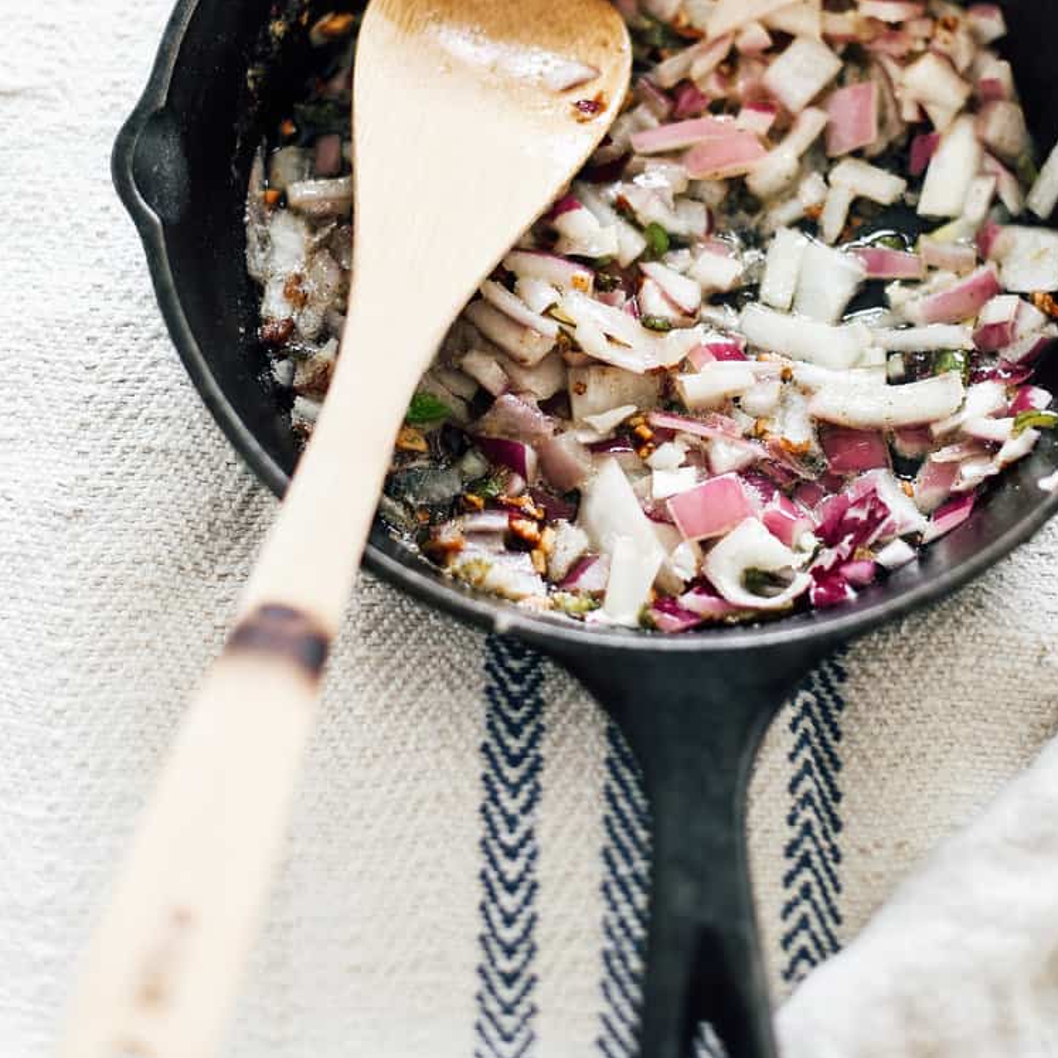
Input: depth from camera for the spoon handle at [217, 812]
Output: Approximately 51.1 cm
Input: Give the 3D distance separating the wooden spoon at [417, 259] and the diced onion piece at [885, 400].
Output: Approximately 10.1 cm
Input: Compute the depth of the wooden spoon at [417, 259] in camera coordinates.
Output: Approximately 59.4 cm
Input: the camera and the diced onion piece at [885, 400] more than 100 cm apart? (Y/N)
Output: N
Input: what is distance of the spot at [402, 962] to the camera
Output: Approximately 58.0 cm
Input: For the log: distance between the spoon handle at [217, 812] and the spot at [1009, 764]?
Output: Approximately 17.2 cm
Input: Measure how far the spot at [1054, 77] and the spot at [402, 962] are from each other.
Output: Approximately 23.1 cm
